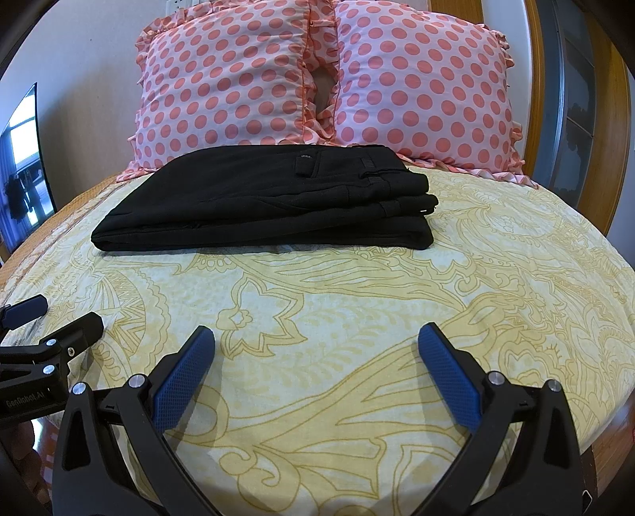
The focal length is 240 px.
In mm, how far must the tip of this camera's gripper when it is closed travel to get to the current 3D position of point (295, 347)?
23

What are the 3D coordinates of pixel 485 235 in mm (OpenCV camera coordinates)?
(159, -22, 191)

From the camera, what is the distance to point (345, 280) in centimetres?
14.8

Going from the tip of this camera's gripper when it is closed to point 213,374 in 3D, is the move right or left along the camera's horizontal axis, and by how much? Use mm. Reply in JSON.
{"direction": "left", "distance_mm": 49}

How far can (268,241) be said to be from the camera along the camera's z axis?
0.18 m

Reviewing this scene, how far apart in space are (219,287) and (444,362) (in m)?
0.13

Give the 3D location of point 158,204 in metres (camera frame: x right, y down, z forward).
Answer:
(-0.158, -0.054, 0.201)

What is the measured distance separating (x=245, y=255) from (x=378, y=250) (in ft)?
0.32

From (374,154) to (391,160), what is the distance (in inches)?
1.22

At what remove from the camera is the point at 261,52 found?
1.126ft

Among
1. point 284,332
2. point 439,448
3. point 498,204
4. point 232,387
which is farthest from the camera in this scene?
point 498,204

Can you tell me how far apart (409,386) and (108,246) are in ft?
0.88

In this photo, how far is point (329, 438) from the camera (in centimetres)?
7.5

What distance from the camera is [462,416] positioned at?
0.06 m

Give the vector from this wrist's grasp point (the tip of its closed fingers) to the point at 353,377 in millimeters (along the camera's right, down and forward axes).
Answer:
(15, 15, -32)

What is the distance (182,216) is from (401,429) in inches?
7.62

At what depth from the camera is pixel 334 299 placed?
0.14m

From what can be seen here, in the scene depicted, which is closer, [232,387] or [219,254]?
[232,387]

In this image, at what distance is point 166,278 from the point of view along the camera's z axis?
0.490ft

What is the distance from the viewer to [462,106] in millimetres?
315

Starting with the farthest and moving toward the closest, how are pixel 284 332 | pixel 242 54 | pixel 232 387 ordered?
pixel 242 54, pixel 284 332, pixel 232 387

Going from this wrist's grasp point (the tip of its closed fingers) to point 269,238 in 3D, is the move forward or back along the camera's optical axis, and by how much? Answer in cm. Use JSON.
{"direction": "forward", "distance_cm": 4.6}

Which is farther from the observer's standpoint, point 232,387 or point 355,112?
point 355,112

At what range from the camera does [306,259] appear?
166mm

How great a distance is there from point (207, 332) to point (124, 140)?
78.0 cm

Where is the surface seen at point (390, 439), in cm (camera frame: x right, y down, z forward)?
(2.8, 7.0, 7.2)

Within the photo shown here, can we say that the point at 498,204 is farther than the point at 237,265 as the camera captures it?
Yes
